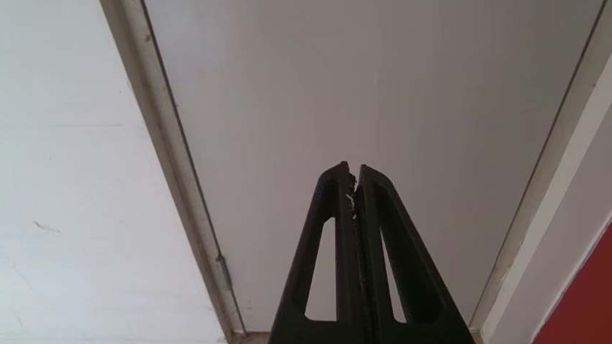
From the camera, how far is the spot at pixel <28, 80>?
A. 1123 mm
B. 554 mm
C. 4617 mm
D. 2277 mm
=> B.
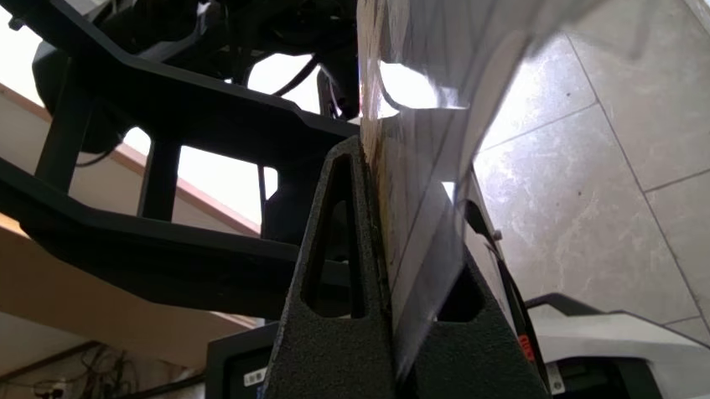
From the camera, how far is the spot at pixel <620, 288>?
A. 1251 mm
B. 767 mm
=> A.
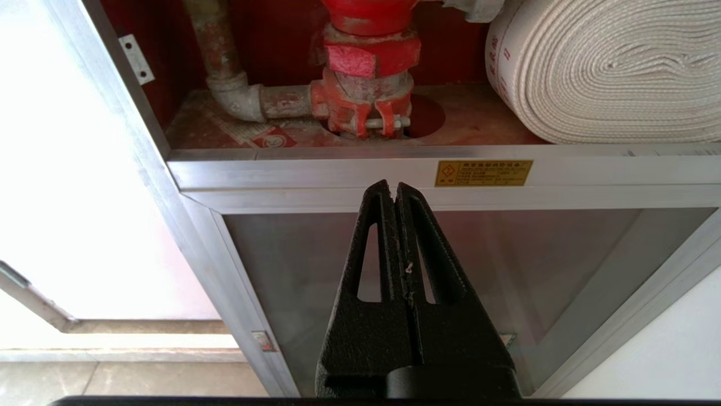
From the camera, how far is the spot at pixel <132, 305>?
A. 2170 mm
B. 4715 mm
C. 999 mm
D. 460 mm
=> C.
